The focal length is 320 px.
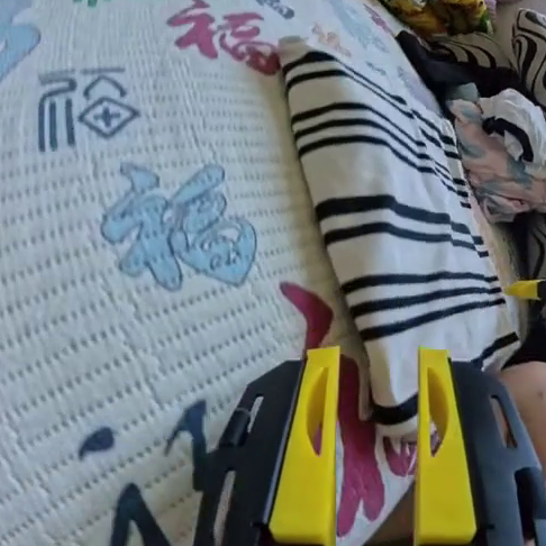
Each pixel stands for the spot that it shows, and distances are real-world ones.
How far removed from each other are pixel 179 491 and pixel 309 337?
0.352ft

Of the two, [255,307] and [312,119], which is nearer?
[255,307]

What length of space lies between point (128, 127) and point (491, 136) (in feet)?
1.929

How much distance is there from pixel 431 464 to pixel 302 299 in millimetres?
135

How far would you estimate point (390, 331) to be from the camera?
0.181 m

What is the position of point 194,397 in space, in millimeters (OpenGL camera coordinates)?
(-38, -53, -137)

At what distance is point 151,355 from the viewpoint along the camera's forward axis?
13.6 centimetres

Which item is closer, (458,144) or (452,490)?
(452,490)

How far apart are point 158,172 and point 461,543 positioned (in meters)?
0.197

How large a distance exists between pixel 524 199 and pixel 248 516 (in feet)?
2.100

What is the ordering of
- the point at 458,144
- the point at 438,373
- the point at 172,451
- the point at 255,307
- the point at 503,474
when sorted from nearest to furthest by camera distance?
the point at 503,474
the point at 438,373
the point at 172,451
the point at 255,307
the point at 458,144

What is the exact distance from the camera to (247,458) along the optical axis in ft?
0.245

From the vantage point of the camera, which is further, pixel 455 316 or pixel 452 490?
pixel 455 316

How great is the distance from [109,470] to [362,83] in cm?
30.5

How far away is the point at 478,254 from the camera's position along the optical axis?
0.308m

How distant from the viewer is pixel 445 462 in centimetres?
5.8

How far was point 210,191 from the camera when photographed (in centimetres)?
18.3

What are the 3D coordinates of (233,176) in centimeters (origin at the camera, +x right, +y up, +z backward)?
(-2.6, 5.8, -19.5)

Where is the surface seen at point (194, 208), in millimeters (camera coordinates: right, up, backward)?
(-43, 35, -174)

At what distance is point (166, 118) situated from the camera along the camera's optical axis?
0.184m

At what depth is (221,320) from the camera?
0.520 ft

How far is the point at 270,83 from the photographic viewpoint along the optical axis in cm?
24.5

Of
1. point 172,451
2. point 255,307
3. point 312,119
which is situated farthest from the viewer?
point 312,119
